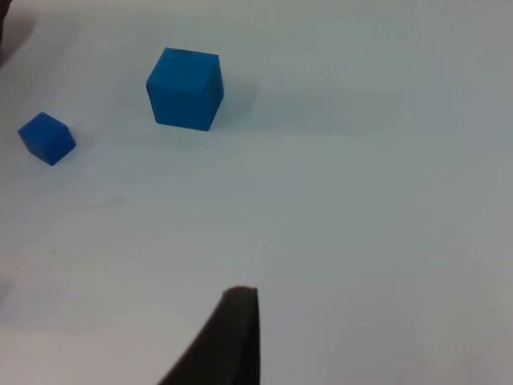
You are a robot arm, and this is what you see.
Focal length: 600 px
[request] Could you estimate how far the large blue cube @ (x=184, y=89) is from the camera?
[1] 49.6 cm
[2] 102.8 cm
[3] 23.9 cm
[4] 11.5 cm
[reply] 1
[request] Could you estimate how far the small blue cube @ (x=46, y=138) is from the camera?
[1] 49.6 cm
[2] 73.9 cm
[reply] 1
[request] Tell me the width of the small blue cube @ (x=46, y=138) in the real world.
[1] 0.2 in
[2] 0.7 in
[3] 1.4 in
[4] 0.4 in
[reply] 3
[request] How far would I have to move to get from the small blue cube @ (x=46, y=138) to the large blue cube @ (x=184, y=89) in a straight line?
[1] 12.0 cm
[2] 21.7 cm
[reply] 1
